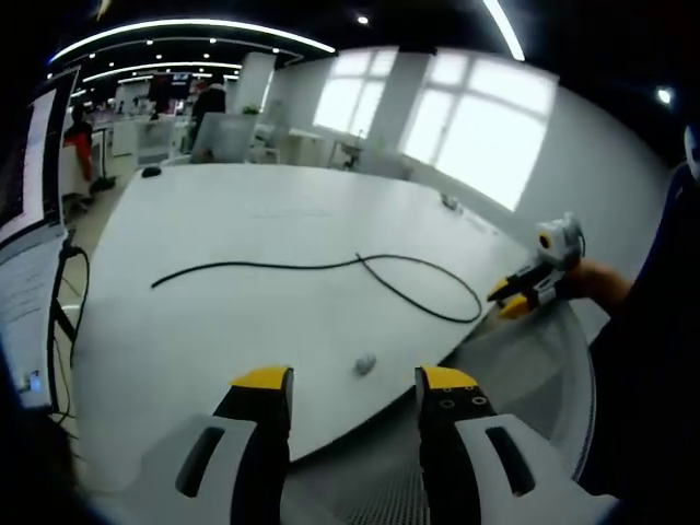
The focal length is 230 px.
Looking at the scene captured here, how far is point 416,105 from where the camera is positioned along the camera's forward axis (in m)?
2.78

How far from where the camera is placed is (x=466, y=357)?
0.38m

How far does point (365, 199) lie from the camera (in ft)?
3.53

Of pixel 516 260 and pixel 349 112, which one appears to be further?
pixel 349 112

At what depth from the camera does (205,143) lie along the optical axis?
3.838ft

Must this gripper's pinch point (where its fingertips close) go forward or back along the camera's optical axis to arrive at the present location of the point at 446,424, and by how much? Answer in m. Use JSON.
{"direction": "back", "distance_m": 0.057}

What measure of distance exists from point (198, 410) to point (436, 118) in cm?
357.5

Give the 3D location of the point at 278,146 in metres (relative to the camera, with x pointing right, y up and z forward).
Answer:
(-0.948, 1.494, 2.528)

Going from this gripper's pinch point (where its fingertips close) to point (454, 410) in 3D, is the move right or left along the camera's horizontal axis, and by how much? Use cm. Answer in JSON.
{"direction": "right", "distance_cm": 3.2}

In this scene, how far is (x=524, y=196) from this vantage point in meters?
1.99

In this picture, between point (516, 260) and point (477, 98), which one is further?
point (477, 98)

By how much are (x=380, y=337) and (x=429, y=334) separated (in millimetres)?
117

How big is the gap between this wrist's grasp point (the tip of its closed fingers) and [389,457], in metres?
0.22

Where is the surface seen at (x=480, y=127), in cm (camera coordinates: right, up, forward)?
(159.4, 173.4, 222.4)

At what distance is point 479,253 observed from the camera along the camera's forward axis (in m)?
1.01

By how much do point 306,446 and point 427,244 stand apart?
30.56 inches

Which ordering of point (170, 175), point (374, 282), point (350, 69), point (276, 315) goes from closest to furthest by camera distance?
point (276, 315) < point (374, 282) < point (170, 175) < point (350, 69)

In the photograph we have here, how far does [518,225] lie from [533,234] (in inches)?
7.81

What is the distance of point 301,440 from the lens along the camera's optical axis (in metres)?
0.21

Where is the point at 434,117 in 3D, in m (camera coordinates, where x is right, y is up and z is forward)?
(1.142, 2.087, 2.659)

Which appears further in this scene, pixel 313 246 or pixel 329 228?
pixel 329 228

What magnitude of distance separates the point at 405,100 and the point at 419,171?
4.159ft

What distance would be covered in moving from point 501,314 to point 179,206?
0.81 m

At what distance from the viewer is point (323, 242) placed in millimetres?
612

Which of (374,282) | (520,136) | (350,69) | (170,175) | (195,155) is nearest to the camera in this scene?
(374,282)

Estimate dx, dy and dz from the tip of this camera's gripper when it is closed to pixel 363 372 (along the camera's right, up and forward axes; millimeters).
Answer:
(11, -104, 209)

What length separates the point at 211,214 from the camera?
0.55m
